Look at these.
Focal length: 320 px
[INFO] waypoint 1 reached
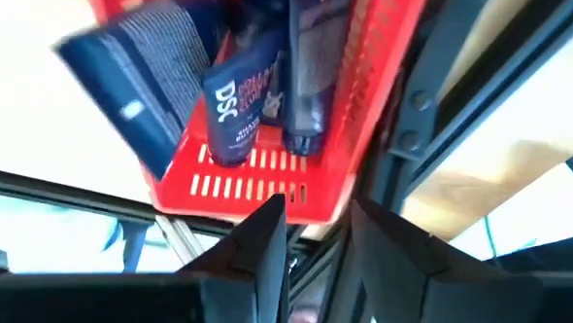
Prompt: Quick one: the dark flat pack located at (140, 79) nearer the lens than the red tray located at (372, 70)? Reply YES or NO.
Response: YES.

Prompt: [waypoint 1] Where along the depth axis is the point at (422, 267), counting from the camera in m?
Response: 0.062 m.

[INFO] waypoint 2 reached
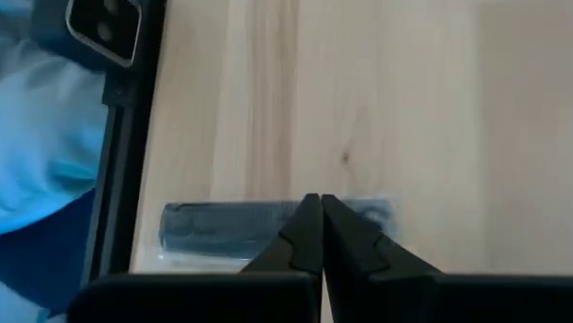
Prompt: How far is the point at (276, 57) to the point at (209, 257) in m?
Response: 0.120 m.

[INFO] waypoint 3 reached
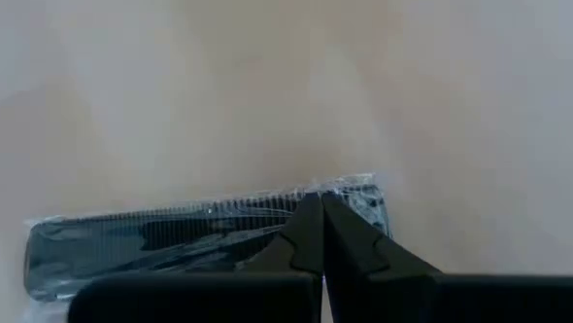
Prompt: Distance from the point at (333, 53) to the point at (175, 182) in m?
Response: 0.063 m.

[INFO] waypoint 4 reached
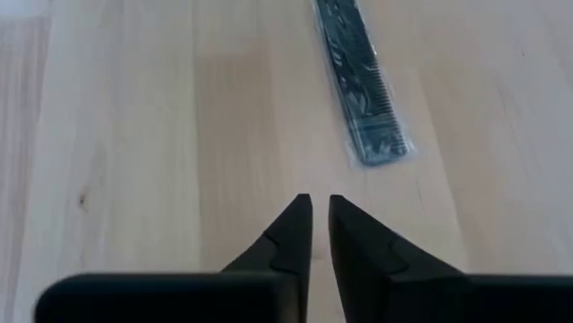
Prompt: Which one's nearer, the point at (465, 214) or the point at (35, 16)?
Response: The point at (465, 214).

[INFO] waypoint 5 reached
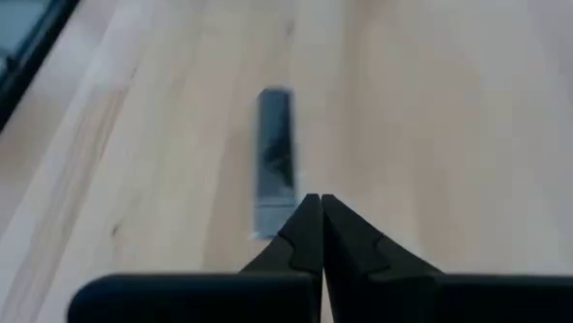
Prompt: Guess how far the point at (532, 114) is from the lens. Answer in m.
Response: 0.244 m.

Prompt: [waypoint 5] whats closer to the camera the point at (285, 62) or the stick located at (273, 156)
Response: The stick located at (273, 156).

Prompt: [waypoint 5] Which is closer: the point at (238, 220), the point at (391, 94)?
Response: The point at (238, 220).

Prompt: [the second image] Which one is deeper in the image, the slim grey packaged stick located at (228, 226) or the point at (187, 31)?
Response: The point at (187, 31).

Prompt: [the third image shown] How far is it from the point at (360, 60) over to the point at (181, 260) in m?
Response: 0.085 m.

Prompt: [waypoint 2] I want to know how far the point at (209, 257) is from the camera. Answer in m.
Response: 0.175 m.

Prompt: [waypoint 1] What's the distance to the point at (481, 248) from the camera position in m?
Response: 0.327 m.

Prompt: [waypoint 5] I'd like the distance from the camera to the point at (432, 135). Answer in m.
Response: 0.239 m.

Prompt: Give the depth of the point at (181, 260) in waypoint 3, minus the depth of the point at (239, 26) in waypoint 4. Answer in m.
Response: -0.104 m.

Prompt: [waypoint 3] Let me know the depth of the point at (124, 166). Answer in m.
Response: 0.095 m.

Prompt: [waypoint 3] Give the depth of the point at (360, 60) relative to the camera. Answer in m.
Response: 0.100 m.

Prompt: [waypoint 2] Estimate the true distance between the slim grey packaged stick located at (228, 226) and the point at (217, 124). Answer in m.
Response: 0.059 m.

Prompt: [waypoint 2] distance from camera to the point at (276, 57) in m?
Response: 0.186 m.

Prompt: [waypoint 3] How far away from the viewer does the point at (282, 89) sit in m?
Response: 0.099 m.

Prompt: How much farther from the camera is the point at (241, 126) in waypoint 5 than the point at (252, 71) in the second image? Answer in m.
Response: 0.059 m.

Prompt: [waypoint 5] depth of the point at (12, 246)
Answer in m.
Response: 0.211 m.

